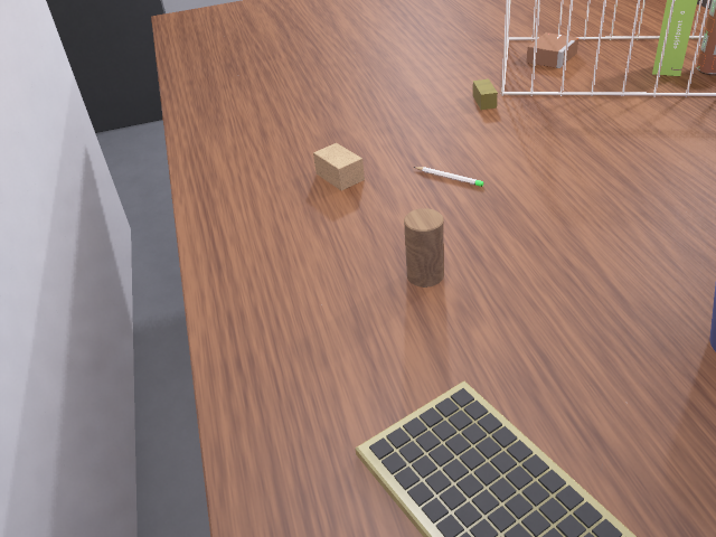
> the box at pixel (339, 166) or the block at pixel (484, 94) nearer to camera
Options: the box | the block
the box
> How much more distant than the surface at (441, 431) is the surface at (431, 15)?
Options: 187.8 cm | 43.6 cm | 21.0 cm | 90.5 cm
90.5 cm
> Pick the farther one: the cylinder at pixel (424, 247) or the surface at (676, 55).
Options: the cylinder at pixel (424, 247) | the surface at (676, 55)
the surface at (676, 55)
